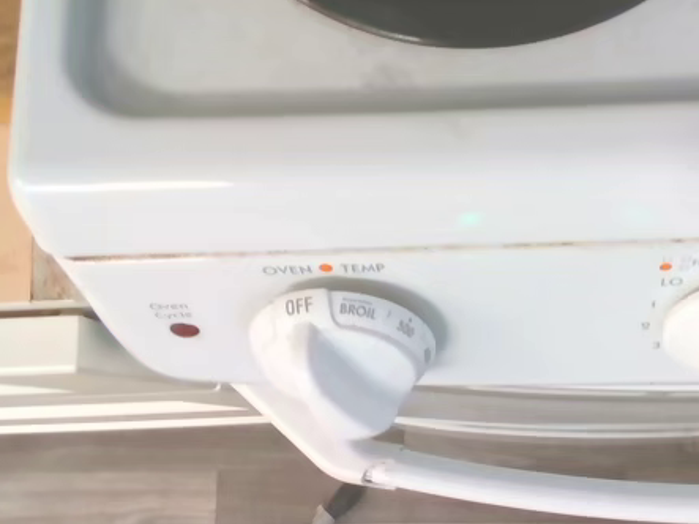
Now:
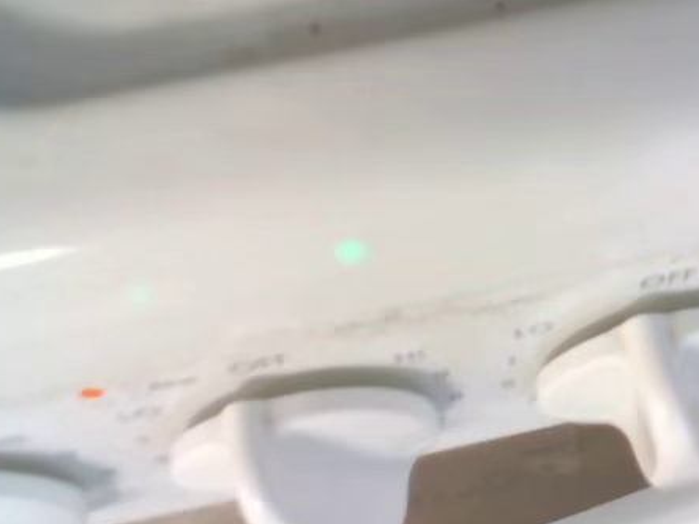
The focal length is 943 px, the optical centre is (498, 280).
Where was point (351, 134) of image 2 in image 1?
out of view
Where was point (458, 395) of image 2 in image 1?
out of view
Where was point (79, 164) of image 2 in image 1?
out of view
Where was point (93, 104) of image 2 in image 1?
out of view
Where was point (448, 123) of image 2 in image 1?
out of view
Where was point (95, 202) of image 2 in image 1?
out of view
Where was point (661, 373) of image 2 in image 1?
out of view
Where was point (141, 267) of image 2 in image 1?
out of view
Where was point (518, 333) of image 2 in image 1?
out of view
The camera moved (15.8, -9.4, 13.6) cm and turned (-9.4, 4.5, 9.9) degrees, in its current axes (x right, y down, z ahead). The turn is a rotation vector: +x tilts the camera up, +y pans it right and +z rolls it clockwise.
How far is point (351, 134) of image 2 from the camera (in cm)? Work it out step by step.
Same point in image 1: out of view, so can't triangulate
Depth by eye ≈ 12.3 cm
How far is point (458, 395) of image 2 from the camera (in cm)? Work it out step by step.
Same point in image 1: out of view, so can't triangulate
Depth by eye ≈ 18.8 cm
